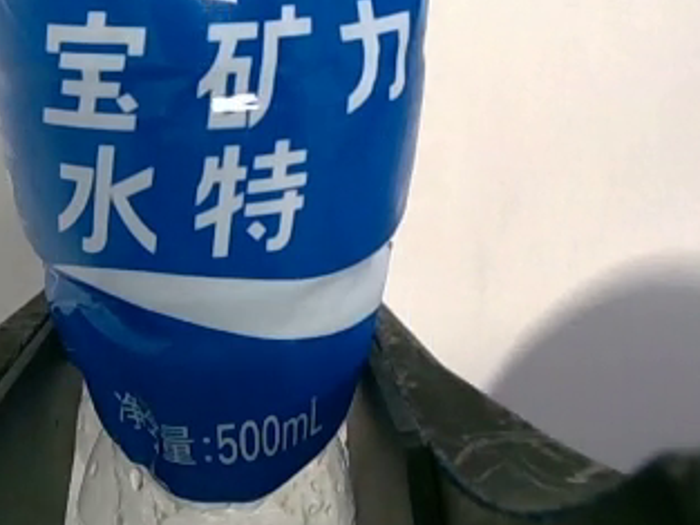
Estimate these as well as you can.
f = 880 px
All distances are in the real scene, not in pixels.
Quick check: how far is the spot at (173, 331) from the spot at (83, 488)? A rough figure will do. 4 centimetres.
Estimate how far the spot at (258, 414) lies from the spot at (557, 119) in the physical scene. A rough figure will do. 22 centimetres.
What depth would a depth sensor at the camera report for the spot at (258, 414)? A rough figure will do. 11 centimetres.
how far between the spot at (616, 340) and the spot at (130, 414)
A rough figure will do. 25 centimetres.
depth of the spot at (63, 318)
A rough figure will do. 11 centimetres.
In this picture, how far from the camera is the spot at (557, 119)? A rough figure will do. 30 centimetres.
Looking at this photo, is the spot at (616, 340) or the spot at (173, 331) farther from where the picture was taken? The spot at (616, 340).
